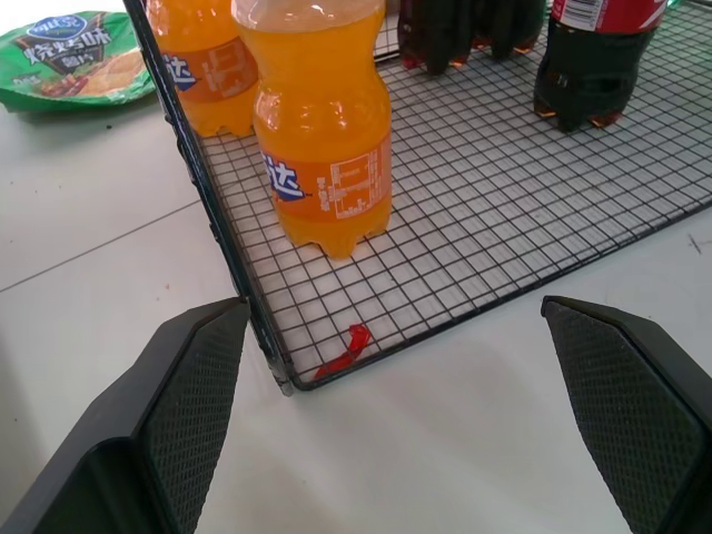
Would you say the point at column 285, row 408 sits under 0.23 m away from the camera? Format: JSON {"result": true}
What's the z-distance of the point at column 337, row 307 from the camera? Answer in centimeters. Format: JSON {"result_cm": 21.7}
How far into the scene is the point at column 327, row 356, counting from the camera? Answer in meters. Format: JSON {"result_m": 0.199}
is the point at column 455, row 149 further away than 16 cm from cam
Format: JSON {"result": true}
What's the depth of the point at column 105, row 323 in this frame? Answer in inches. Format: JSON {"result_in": 8.7}
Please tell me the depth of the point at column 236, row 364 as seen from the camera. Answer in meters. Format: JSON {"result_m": 0.095}
